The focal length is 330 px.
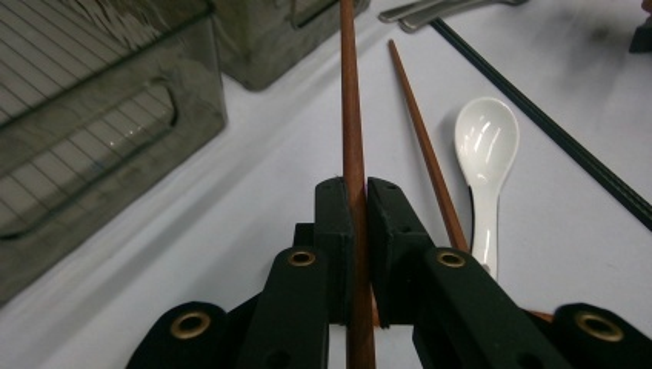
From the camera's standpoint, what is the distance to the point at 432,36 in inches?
11.08

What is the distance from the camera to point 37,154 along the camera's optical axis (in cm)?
11.3

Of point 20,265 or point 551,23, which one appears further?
point 551,23

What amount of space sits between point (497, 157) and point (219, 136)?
173mm

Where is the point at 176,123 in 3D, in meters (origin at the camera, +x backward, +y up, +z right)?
(-0.163, 0.030, -0.073)

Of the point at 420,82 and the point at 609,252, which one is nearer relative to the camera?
the point at 609,252

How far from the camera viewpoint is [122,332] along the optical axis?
0.144m

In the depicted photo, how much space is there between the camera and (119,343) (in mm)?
142

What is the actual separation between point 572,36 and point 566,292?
258 mm

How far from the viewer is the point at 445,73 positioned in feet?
0.852

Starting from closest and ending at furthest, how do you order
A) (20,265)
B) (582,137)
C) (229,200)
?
(20,265), (229,200), (582,137)

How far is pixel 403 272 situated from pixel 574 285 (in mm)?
170

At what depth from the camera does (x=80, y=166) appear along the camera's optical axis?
177mm

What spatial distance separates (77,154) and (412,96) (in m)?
0.210

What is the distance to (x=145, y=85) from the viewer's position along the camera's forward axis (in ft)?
0.436

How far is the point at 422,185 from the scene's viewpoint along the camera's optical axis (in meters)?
0.204

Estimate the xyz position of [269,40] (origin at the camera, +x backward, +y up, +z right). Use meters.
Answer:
(-0.195, 0.084, -0.033)
